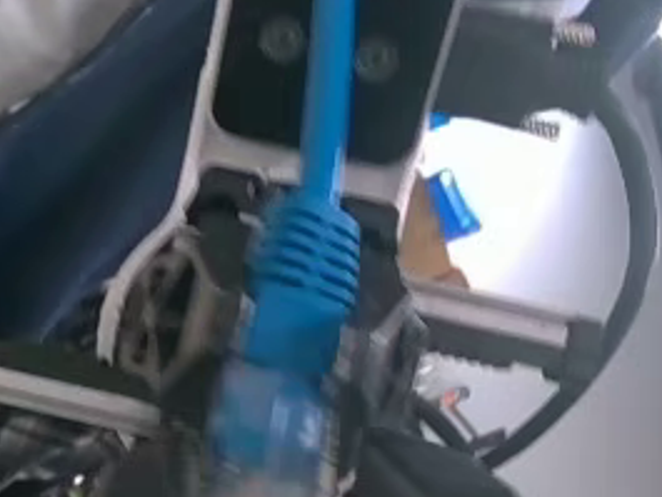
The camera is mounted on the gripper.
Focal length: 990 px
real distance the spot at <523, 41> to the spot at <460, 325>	2 in
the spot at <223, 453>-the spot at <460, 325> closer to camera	the spot at <223, 453>
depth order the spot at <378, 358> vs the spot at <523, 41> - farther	the spot at <523, 41>
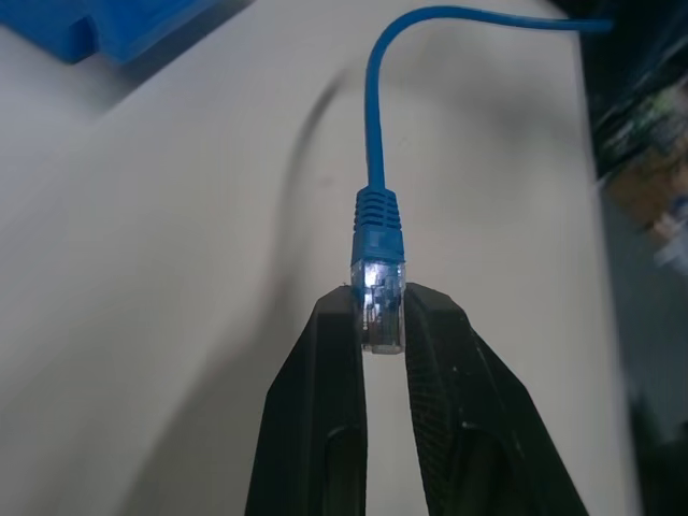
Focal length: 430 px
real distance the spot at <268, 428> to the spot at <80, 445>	3 in
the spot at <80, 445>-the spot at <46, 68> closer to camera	the spot at <80, 445>
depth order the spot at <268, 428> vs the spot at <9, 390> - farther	the spot at <9, 390>
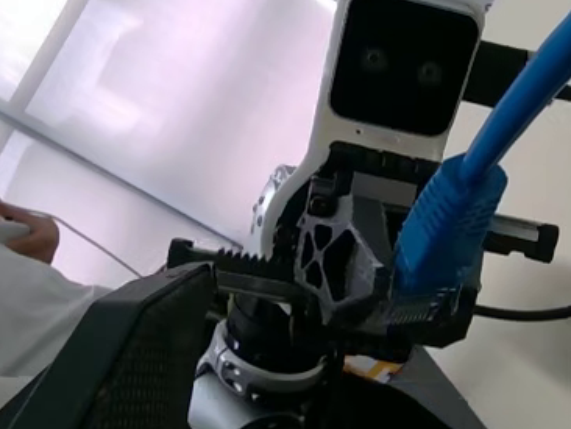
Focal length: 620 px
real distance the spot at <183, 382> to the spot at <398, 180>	4 in
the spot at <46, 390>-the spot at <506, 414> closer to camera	the spot at <46, 390>
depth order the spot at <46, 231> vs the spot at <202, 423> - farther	the spot at <46, 231>
